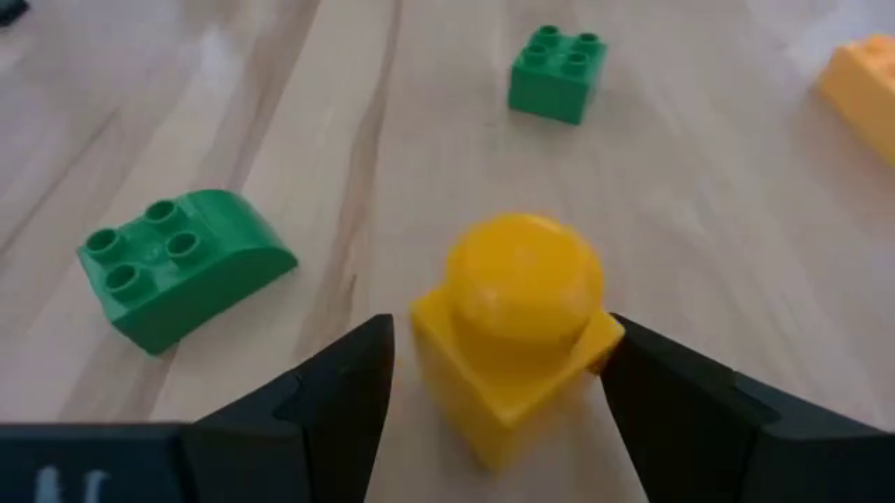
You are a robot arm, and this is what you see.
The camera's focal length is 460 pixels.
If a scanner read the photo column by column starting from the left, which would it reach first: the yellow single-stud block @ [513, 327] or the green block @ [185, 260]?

the green block

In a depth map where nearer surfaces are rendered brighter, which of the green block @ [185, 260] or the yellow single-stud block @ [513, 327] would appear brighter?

the yellow single-stud block

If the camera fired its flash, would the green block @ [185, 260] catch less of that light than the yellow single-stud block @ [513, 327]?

yes

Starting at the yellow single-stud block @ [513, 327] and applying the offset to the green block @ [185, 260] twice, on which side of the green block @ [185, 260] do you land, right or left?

left

